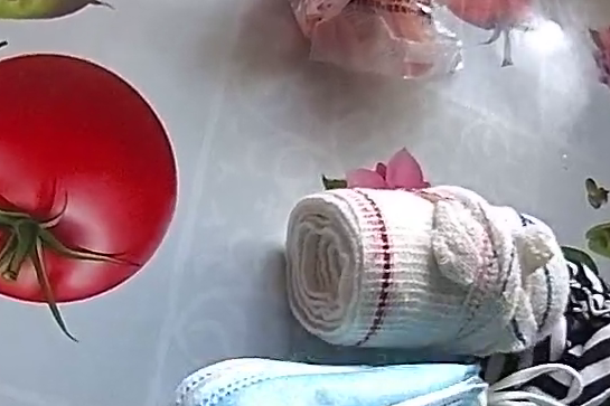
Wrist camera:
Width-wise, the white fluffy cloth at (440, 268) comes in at 4.1 centimetres.
